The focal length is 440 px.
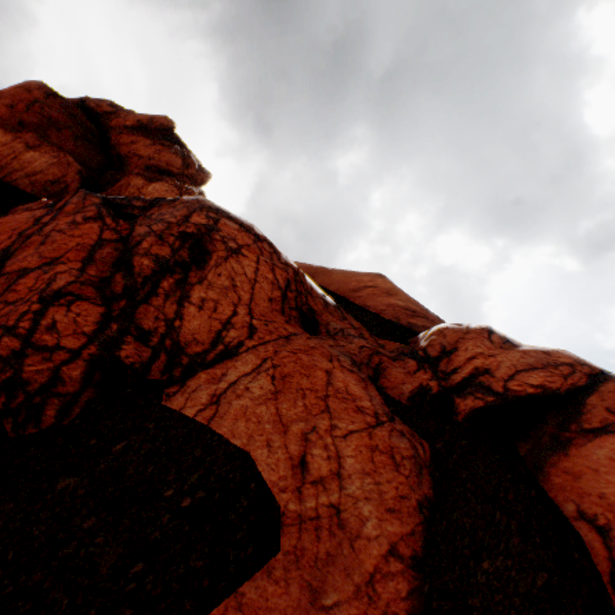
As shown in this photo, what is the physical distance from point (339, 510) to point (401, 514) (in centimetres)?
59

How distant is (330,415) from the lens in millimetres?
4927

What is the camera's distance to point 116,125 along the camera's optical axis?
2103 cm

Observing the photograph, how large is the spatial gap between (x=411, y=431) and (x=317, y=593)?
8.13ft

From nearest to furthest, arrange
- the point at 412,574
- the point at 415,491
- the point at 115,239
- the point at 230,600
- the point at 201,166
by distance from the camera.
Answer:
the point at 230,600 → the point at 412,574 → the point at 415,491 → the point at 115,239 → the point at 201,166

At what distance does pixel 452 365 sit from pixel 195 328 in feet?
12.2

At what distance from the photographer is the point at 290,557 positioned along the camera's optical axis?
357cm

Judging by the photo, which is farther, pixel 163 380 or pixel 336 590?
pixel 163 380

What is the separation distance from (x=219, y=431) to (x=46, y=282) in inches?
107

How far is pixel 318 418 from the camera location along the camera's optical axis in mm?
4880

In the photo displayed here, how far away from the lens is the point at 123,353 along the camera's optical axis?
4845 mm

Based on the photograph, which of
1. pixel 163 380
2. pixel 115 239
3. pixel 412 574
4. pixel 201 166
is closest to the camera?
pixel 412 574

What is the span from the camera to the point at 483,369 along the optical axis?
6386 millimetres

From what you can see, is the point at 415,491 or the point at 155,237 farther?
the point at 155,237

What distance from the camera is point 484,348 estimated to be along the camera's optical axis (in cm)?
673

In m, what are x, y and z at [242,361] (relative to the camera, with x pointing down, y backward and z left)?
(0.68, -5.42, 0.82)

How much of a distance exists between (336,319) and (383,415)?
2403mm

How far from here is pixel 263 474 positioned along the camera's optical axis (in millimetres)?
4247

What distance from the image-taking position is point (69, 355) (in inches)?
178

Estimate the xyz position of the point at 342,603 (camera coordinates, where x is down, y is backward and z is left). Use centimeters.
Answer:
(225, -332, -26)

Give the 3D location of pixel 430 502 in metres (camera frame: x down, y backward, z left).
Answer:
(1.96, -4.52, -1.22)

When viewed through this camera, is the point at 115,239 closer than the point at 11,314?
No

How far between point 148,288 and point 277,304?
6.08ft
